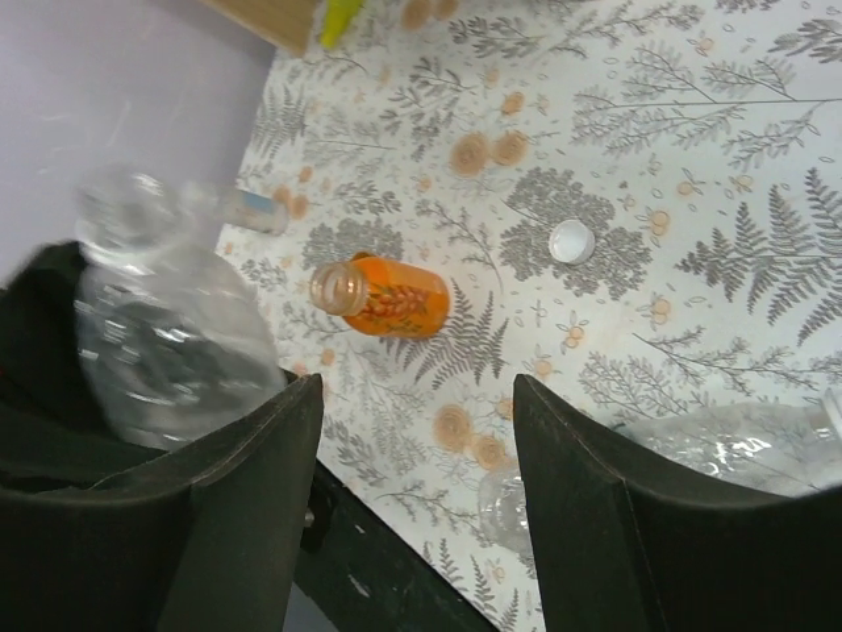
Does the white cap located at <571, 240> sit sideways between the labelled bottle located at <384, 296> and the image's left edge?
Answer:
no
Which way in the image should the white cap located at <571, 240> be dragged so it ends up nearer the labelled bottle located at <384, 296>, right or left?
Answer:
left
